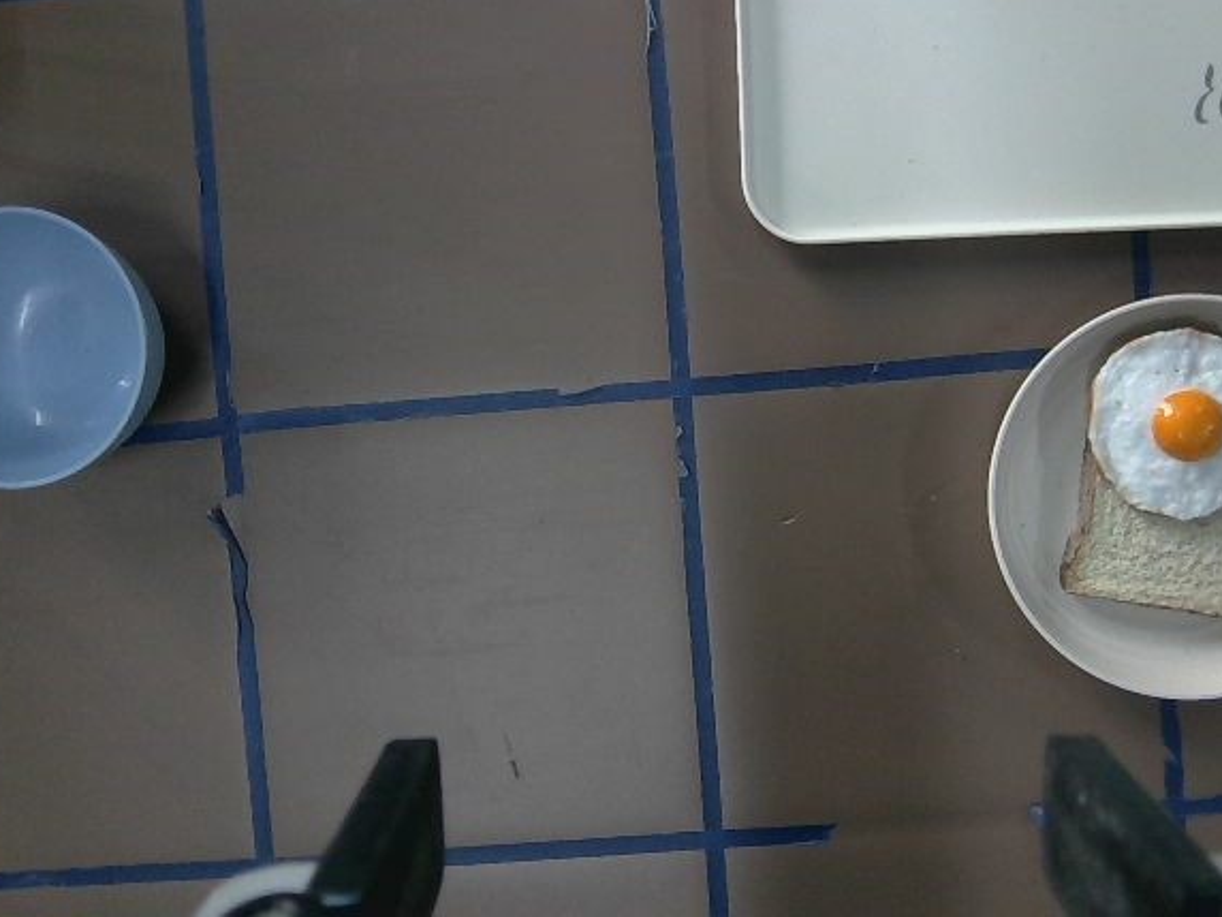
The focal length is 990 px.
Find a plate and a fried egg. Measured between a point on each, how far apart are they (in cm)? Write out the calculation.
Plate: pixel (1152, 650), depth ~ 50.2 cm
Fried egg: pixel (1186, 415), depth ~ 47.5 cm
Difference in the image plane ~ 11.9 cm
Depth difference = 50.2 - 47.5 = 2.7 cm
Total distance = sqrt(difference in the image plane**2 + depth difference**2) = sqrt(11.9**2 + 2.7**2) = 12.2 cm
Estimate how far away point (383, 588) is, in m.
0.526
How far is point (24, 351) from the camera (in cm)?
52.3
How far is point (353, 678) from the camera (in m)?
0.528
